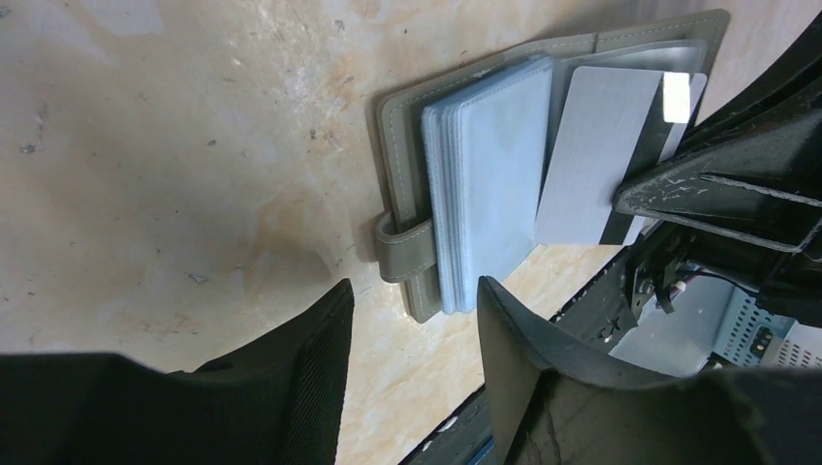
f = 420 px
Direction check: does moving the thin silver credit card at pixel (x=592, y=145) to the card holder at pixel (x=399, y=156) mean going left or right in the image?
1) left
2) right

1

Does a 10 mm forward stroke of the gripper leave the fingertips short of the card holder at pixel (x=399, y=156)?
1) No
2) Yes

2

